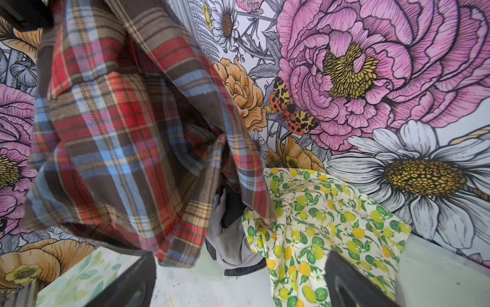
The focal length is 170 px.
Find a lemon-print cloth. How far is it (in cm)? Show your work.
Position in the image: (329, 216)
Edge pixels: (247, 237), (407, 237)
Apparent size = 407 − 247 = 160 px
True size ≈ 32.9 cm
Distance from the camera = focal length × true size / apparent size = 170 × 32.9 / 160 = 35.0 cm
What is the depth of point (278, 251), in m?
0.308
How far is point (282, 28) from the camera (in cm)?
36.8
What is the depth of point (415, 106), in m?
0.276
